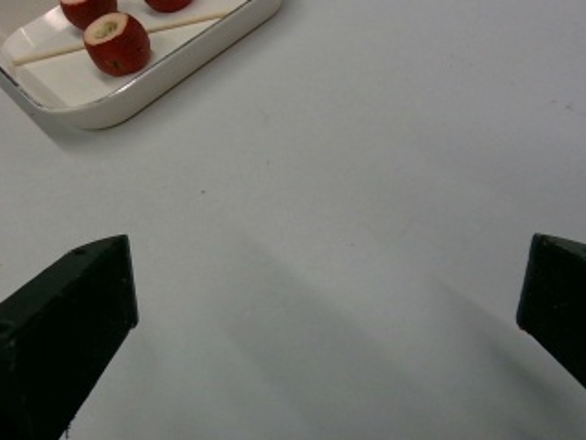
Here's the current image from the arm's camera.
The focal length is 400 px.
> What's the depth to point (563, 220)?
About 12.5 centimeters
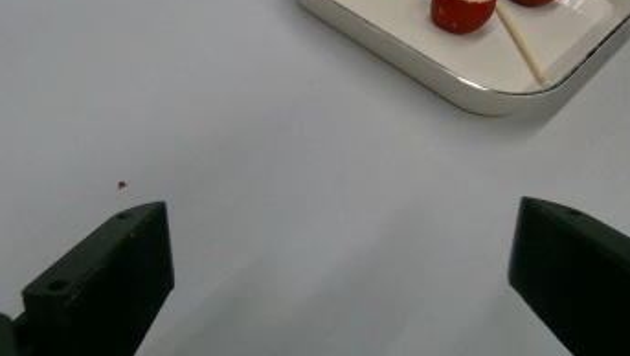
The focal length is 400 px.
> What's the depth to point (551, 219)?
About 8.2 centimeters
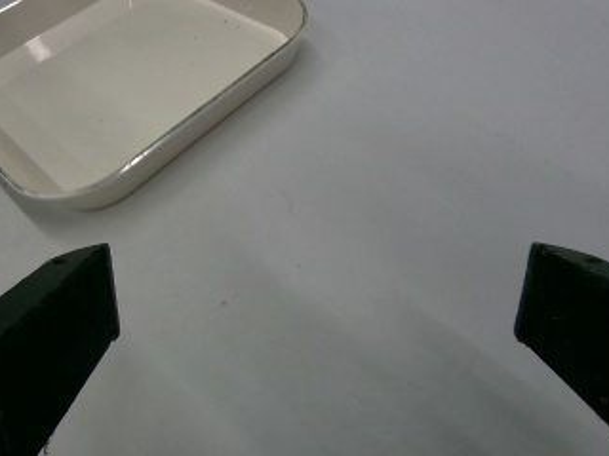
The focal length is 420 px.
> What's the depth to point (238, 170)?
About 16.5 centimeters
